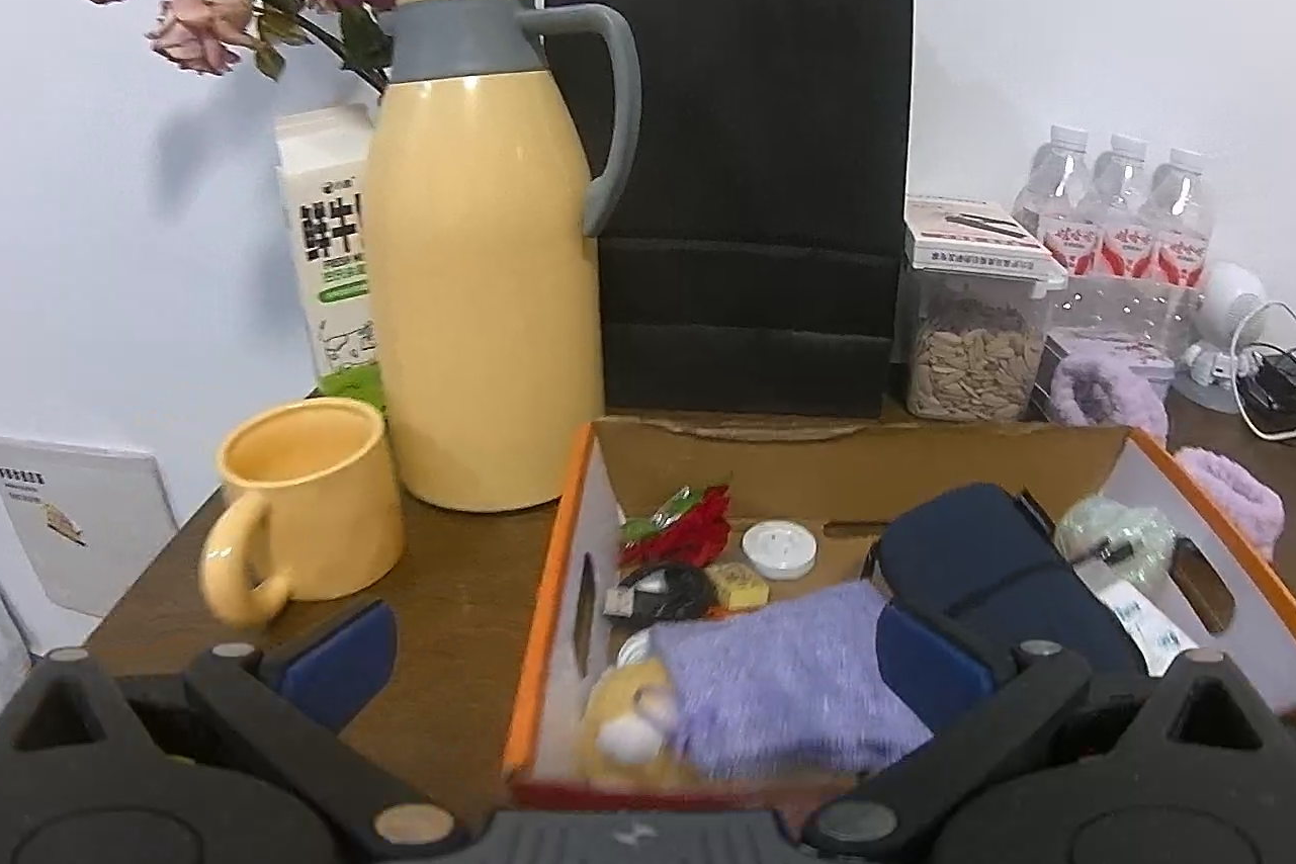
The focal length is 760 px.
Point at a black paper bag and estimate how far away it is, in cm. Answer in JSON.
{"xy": [744, 187], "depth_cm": 50.7}
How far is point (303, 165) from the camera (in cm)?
46.0
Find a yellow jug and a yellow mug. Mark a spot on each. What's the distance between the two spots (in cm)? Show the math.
Yellow jug: pixel (481, 308), depth ≈ 39.8 cm
Yellow mug: pixel (308, 502), depth ≈ 34.9 cm
Offset in the image plane ≈ 12.8 cm
Depth offset = 39.8 - 34.9 = 4.9 cm
Total distance = sqrt(offset in the image plane^2 + depth offset^2) = sqrt(12.8^2 + 4.9^2) = 13.7 cm
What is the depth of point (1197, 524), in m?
0.32
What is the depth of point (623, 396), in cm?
58.2
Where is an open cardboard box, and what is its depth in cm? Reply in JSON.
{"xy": [557, 551], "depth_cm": 29.7}
